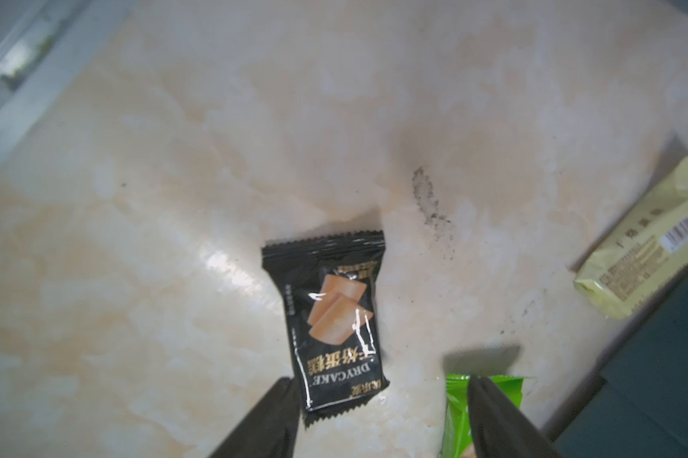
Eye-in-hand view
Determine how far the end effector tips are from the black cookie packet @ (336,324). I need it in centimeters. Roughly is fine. approx 4 cm
